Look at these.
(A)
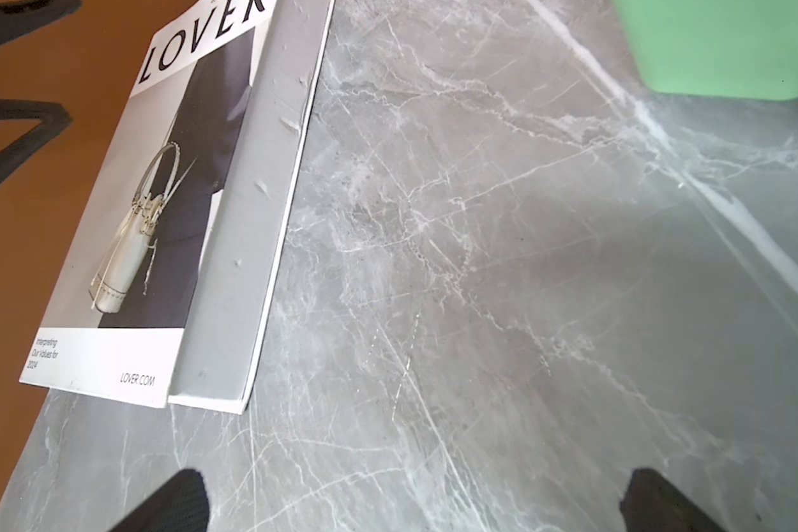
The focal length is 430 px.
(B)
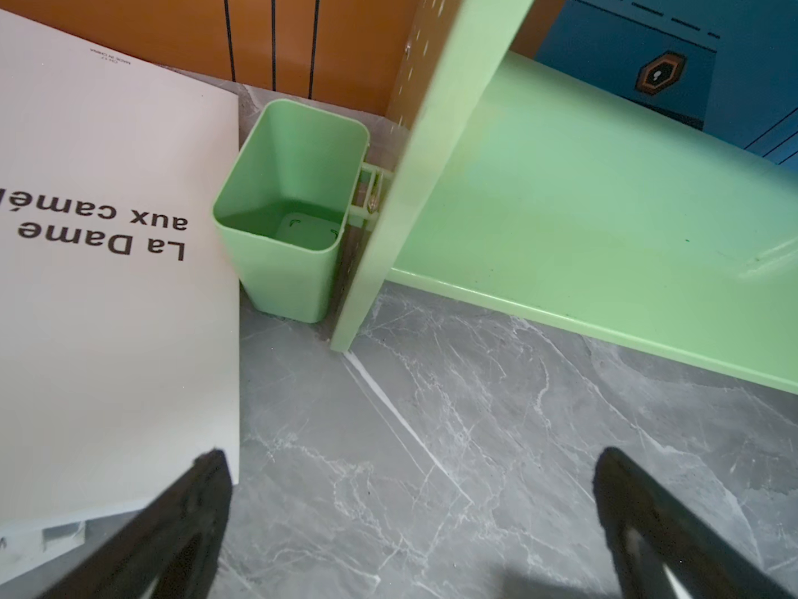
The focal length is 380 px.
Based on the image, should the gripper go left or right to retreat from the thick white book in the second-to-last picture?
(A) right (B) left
A
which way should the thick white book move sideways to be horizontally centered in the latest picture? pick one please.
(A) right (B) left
A
